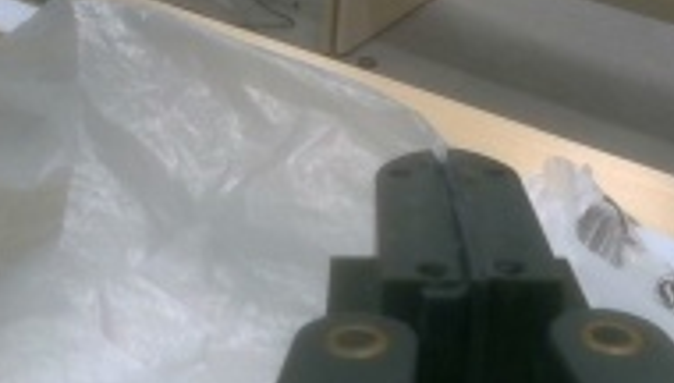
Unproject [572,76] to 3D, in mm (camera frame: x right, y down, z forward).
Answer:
(639, -313, 2051)

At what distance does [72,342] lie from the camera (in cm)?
29.6

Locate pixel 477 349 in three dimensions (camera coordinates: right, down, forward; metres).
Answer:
(0.015, 0.016, 0.081)

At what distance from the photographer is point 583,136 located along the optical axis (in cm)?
181.7

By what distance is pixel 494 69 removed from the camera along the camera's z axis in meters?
2.049

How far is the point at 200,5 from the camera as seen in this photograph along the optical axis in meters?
2.157

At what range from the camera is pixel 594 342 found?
0.228 ft

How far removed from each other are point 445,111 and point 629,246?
238mm

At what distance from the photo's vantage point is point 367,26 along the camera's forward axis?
2.049 meters

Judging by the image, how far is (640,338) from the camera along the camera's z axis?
0.070 meters

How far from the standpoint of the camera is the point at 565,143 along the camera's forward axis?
0.512 meters

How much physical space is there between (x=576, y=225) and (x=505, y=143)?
0.168 m

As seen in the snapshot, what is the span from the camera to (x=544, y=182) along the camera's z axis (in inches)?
14.62

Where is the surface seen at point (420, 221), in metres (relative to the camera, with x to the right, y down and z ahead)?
(0.010, 0.004, 0.094)
